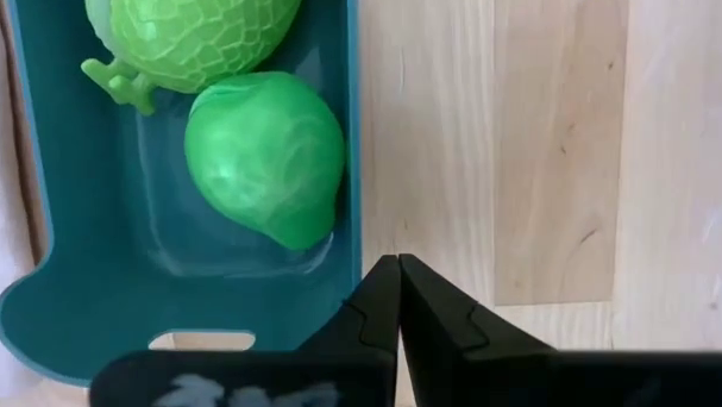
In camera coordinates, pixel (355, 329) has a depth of 2.5 in.
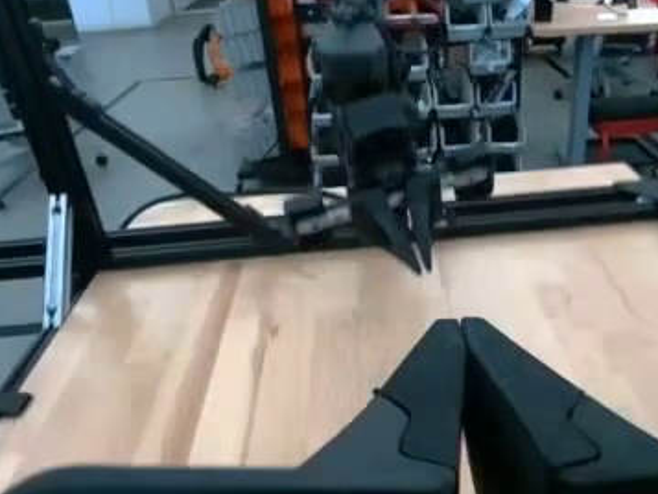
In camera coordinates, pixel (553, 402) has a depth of 2.7 in.
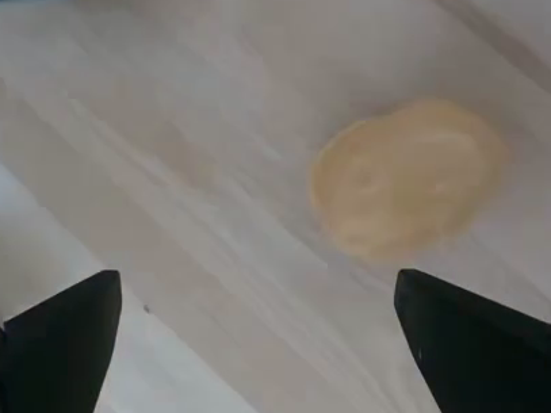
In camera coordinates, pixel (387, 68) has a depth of 5.9 in.
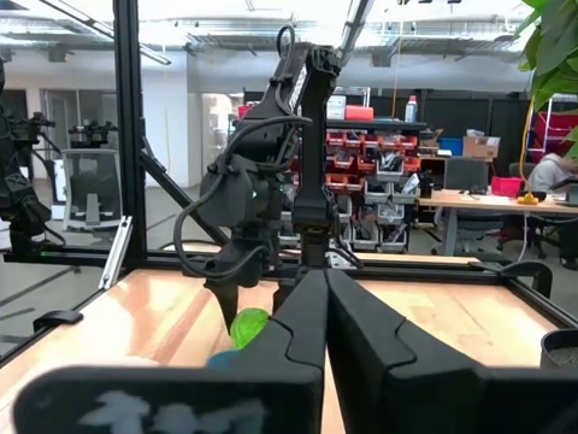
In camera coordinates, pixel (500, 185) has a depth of 102.1 in.
